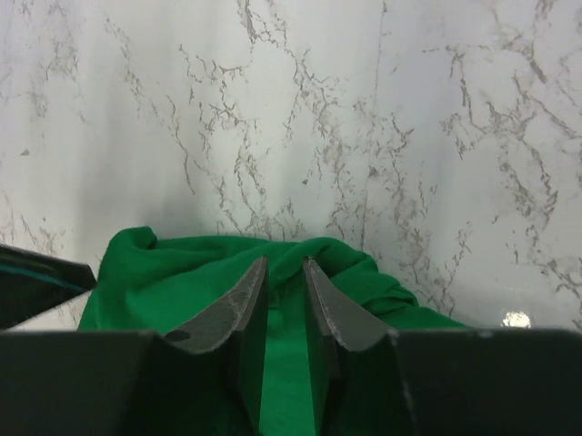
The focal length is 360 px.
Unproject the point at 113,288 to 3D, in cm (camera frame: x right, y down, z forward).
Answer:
(-11.5, 4.5, 23.0)

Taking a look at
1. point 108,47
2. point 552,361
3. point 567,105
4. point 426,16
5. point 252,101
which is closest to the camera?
point 552,361

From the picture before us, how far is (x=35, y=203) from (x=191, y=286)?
185 mm

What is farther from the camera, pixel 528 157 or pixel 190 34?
pixel 190 34

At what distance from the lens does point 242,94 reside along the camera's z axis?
0.692ft

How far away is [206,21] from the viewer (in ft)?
0.726

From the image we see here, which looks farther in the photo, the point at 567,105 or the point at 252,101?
the point at 252,101

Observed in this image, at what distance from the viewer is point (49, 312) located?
28.7cm

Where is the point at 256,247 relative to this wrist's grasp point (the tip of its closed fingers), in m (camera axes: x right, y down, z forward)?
(-0.016, -0.005, 0.048)

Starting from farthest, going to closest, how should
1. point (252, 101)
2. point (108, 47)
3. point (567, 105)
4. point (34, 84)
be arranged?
point (34, 84), point (108, 47), point (252, 101), point (567, 105)

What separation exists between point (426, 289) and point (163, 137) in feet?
0.611

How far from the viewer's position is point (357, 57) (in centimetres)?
18.2

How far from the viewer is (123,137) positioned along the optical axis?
25.2 centimetres

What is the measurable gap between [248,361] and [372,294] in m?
0.080

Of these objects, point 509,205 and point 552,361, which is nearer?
point 552,361

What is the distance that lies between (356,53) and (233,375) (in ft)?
0.547

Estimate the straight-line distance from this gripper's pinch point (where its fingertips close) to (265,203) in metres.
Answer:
0.064

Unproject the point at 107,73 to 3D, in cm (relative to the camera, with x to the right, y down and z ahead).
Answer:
(-13.3, -10.7, 25.8)

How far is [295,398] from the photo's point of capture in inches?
7.67

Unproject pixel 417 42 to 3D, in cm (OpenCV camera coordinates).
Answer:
(6.2, -8.5, 17.0)

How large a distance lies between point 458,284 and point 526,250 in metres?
0.031

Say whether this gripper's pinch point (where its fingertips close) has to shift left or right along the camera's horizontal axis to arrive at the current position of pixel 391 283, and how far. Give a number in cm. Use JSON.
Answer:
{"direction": "right", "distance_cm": 4.9}

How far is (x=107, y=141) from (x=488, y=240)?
25.3 cm

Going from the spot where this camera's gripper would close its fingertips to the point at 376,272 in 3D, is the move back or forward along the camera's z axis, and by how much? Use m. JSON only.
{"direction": "forward", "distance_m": 0.019}

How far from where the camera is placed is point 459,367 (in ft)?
0.105

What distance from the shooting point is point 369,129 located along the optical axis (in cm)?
18.0

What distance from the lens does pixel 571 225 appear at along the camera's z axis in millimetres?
146
